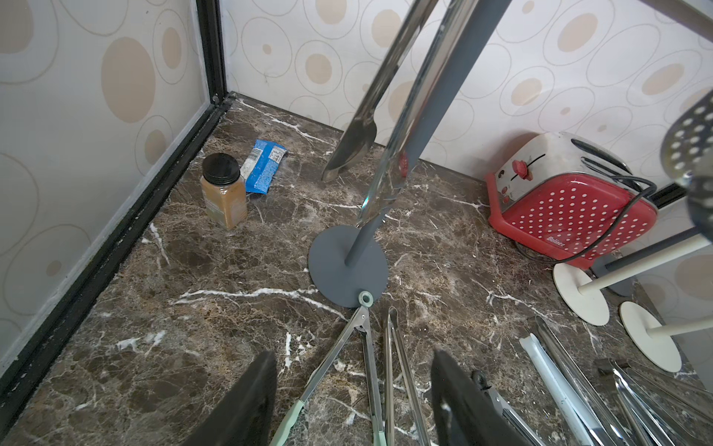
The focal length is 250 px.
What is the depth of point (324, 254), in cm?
40.8
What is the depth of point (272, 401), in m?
0.090
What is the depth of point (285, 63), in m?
0.542
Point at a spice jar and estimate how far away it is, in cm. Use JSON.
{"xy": [221, 181], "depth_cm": 31.1}
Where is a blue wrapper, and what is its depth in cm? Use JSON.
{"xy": [258, 169], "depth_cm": 44.8}
